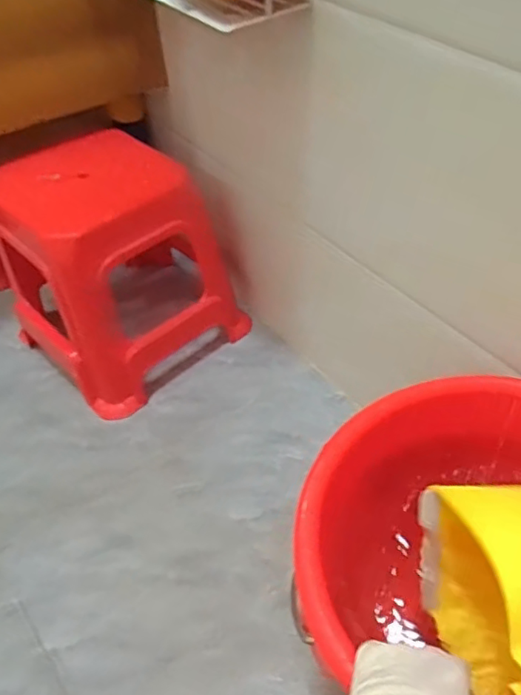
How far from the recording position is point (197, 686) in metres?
0.728

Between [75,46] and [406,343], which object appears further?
[75,46]

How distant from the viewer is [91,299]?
91.6 centimetres

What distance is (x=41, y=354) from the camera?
117.1 centimetres

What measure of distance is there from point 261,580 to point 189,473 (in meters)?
0.230

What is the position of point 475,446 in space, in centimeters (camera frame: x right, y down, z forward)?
(22.4, 10.4, 57.1)

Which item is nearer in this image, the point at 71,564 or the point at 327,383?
the point at 71,564

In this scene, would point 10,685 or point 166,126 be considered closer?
point 10,685

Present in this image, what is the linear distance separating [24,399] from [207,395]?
0.334 meters

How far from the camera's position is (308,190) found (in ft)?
2.988

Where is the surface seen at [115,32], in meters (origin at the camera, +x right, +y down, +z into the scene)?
(-0.236, -0.521, 1.036)

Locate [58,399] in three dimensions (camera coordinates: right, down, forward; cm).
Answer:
(-36.2, 9.8, 107.2)

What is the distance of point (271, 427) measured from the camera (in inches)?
39.75

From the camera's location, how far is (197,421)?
1030 millimetres

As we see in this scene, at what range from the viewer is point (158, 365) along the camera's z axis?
43.26 inches

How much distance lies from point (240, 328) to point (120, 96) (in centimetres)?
47.2

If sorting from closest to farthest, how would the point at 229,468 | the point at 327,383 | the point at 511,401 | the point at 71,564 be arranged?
the point at 511,401 < the point at 71,564 < the point at 229,468 < the point at 327,383

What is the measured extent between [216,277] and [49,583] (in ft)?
1.864

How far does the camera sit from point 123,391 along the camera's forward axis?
1.051 metres

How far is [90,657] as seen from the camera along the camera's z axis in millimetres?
745

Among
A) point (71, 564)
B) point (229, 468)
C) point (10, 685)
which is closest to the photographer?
point (10, 685)

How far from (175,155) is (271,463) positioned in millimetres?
655

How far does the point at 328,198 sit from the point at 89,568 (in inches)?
25.35
